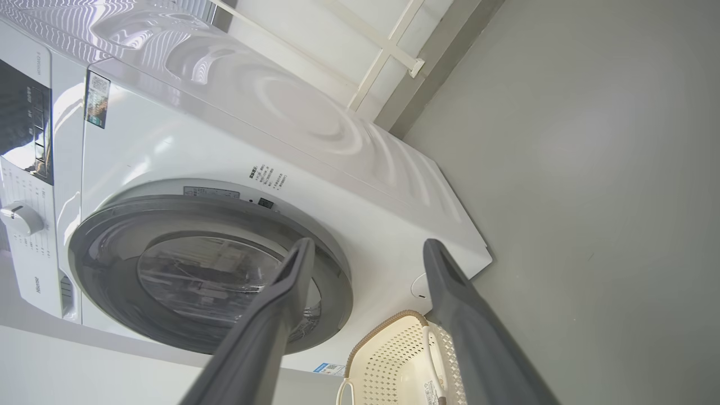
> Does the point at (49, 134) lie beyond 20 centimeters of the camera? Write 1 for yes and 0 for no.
1
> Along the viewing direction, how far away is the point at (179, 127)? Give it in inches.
13.6 inches
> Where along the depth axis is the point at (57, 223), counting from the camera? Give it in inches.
16.5 inches
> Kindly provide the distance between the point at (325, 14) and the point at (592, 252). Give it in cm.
123.2 centimeters
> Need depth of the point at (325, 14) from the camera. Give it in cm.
110.3 centimeters
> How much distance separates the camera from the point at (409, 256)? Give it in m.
0.532 meters
